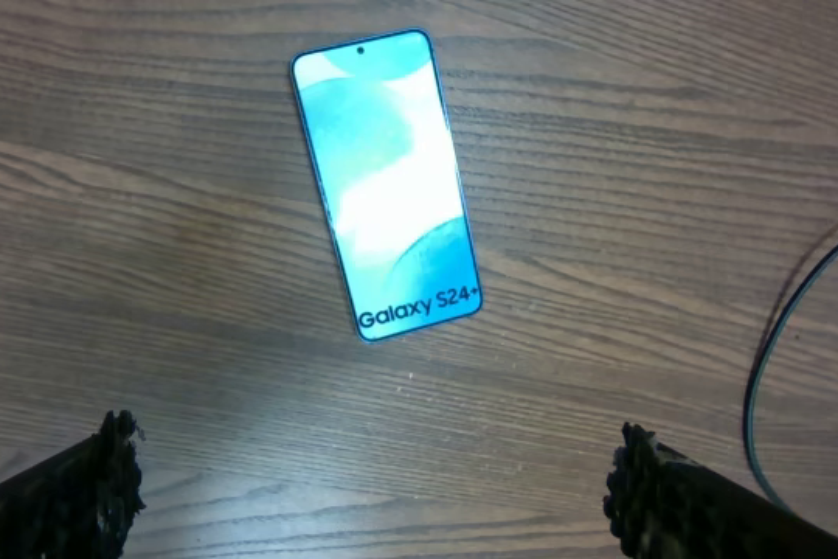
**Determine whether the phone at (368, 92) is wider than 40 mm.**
Yep.

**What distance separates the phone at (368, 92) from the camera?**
10.3 in.

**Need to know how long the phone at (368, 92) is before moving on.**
6.1 in.

